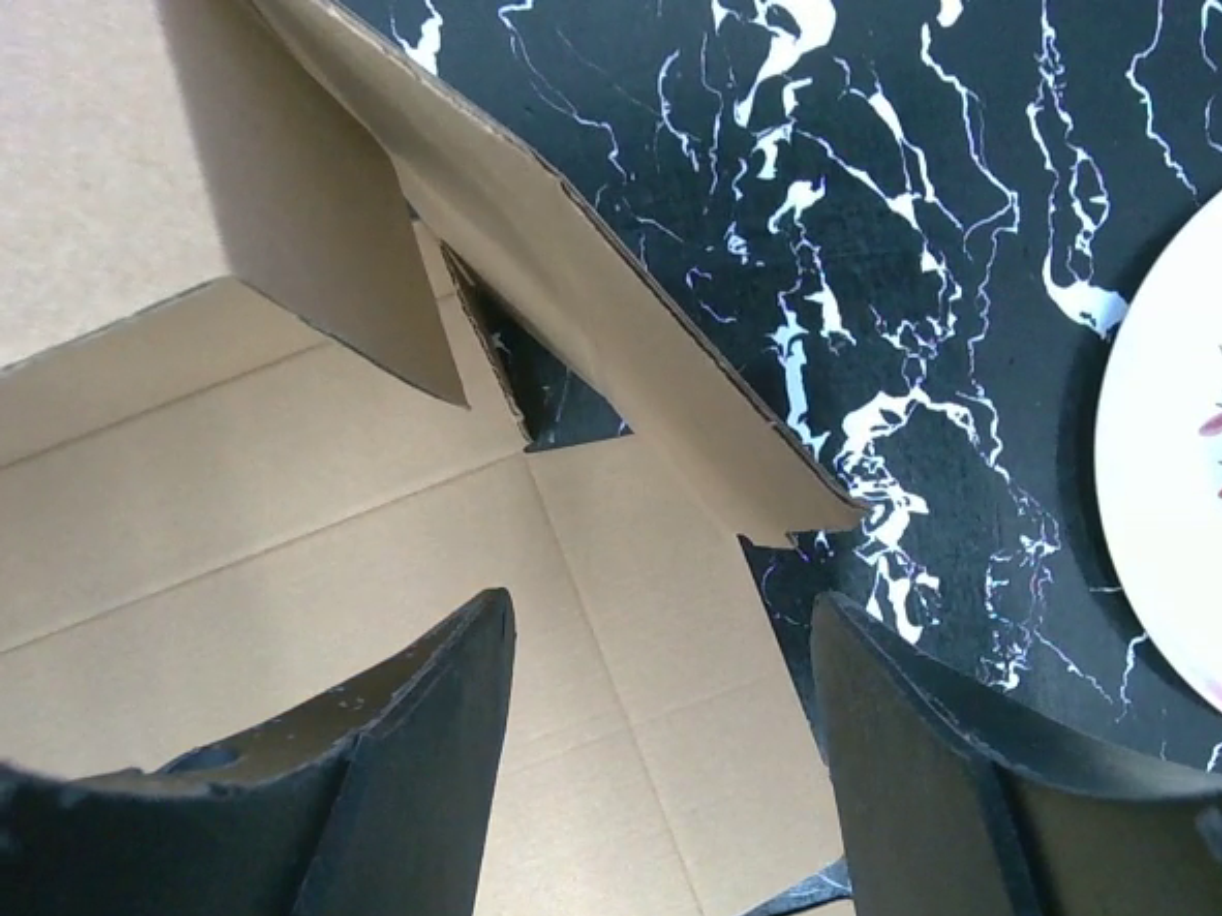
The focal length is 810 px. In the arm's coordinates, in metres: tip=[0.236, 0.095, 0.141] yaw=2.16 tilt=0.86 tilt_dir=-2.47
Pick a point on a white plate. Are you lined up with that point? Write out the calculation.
White plate: pixel (1210, 517)
Spot straight below the gripper: (700, 557)
Gap right in the image ~ 0.165 m
Gap up in the image ~ 0.013 m
Image right, in the arm's axes = (cos(yaw), sin(yaw)) = (cos(2.16), sin(2.16)) = (-0.556, 0.831)
Image up, in the arm's axes = (-sin(yaw), cos(yaw)) = (-0.831, -0.556)
Move = gap right * image right + gap up * image up = 0.165 * (-0.556, 0.831) + 0.013 * (-0.831, -0.556) = (-0.103, 0.130) m
Target = tip + move = (0.236, 0.095) + (-0.103, 0.130) = (0.133, 0.225) m
Length of the move = sqrt((-0.103)**2 + 0.130**2) = 0.166 m
Lined up (within 0.02 m)? 0.166 >= 0.02, so no
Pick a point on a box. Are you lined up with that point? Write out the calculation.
Box: pixel (240, 507)
Spot straight below the gripper: (700, 557)
Gap right in the image ~ -0.162 m
Gap up in the image ~ 0.017 m
Image right, in the arm's axes = (cos(yaw), sin(yaw)) = (cos(2.16), sin(2.16)) = (-0.556, 0.831)
Image up, in the arm's axes = (-sin(yaw), cos(yaw)) = (-0.831, -0.556)
Move = gap right * image right + gap up * image up = -0.162 * (-0.556, 0.831) + 0.017 * (-0.831, -0.556) = (0.076, -0.144) m
Target = tip + move = (0.236, 0.095) + (0.076, -0.144) = (0.312, -0.049) m
Length of the move = sqrt(0.076**2 + (-0.144)**2) = 0.163 m
Lined up (within 0.02 m)? 0.163 >= 0.02, so no
